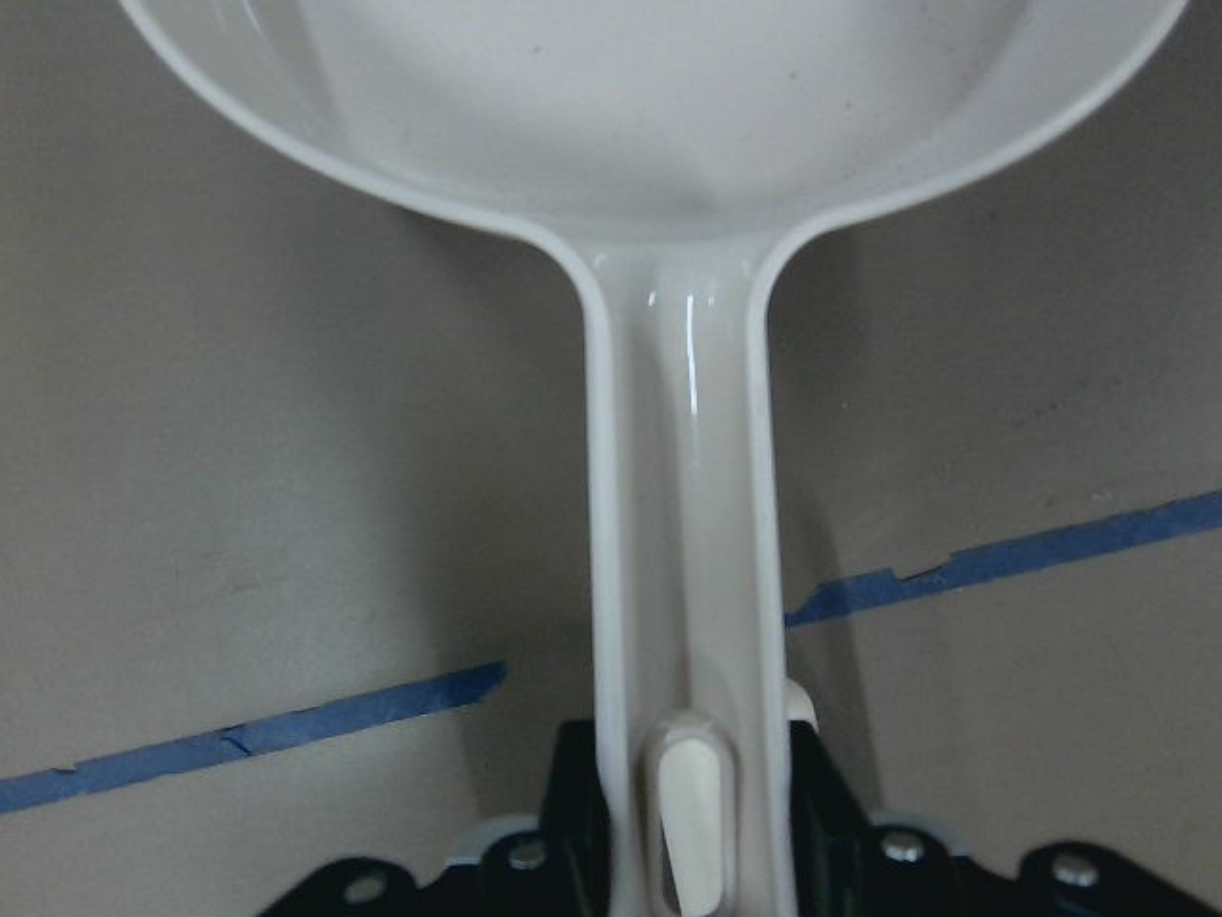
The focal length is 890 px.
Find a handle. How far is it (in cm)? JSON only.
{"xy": [690, 629], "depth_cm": 15.1}
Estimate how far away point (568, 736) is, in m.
0.142
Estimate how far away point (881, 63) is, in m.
0.207
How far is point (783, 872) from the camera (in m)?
0.107
